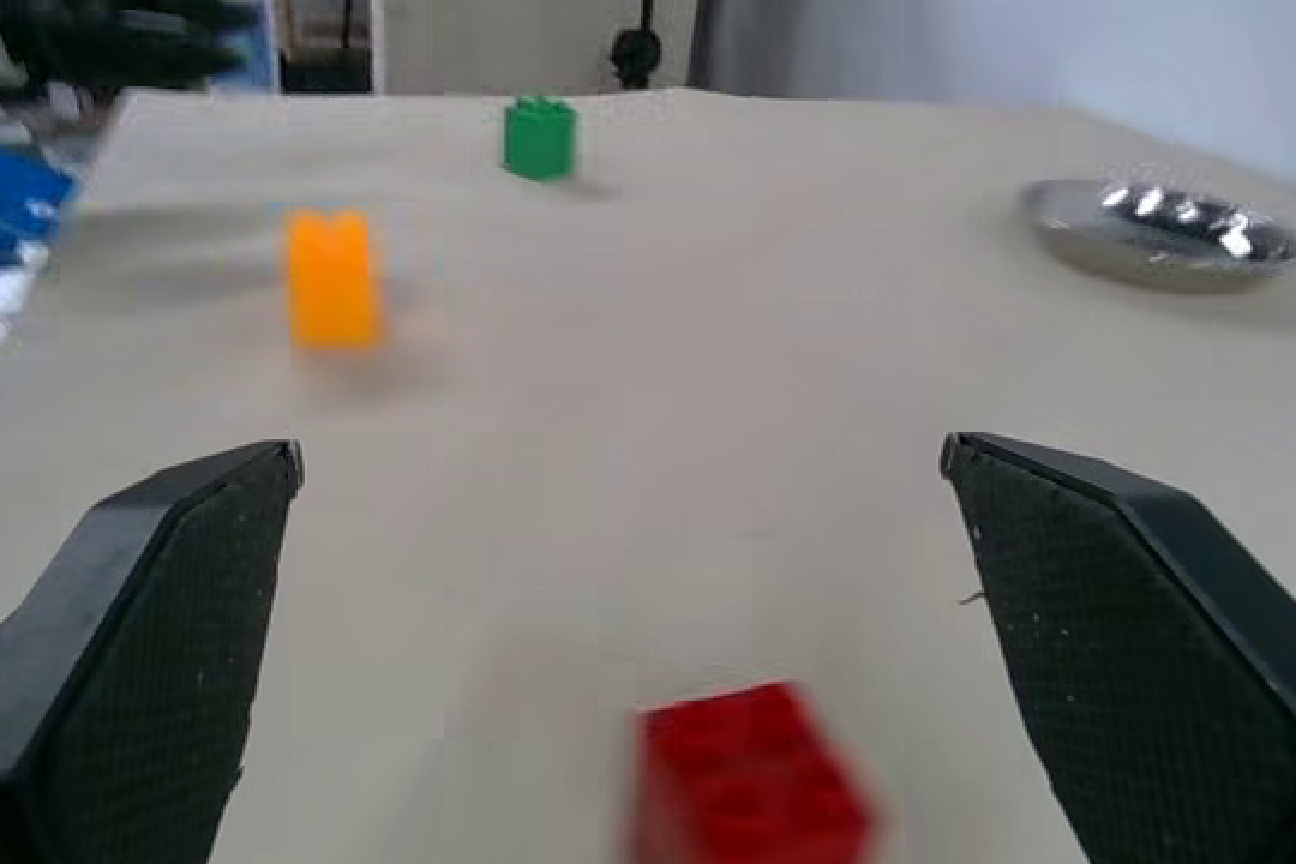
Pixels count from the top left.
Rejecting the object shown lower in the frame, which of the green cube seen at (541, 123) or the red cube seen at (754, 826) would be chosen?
the green cube
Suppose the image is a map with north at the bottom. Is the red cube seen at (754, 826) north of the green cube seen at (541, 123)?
yes
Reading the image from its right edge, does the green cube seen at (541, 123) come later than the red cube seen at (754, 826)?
yes
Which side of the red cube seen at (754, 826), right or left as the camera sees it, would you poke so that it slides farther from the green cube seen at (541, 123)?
left
